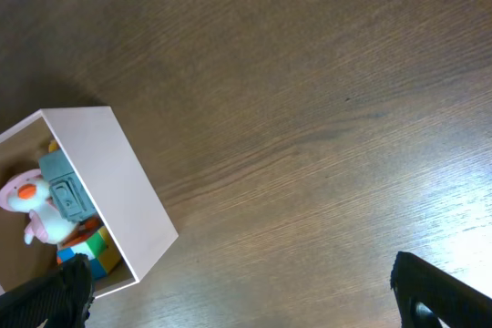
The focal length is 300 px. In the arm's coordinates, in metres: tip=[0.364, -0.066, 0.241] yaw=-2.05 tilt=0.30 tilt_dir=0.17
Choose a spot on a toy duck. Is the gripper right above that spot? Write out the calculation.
Toy duck: pixel (24, 196)
Spot straight below the gripper: (277, 152)
Error right in the image ≈ -0.302 m
Error up in the image ≈ -0.057 m
Image right, in the arm's axes = (cos(yaw), sin(yaw)) = (cos(-2.05), sin(-2.05)) = (-0.461, -0.887)
Image up, in the arm's axes = (-sin(yaw), cos(yaw)) = (0.887, -0.461)
Move = error right × image right + error up × image up = -0.302 × (-0.461, -0.887) + (-0.057) × (0.887, -0.461) = (0.089, 0.294) m
New position = tip + move = (0.364, -0.066) + (0.089, 0.294) = (0.453, 0.228) m
Length of the move = √(0.089² + 0.294²) = 0.307 m
Lined up (within 0.02 m)? 0.307 ≥ 0.02, so no
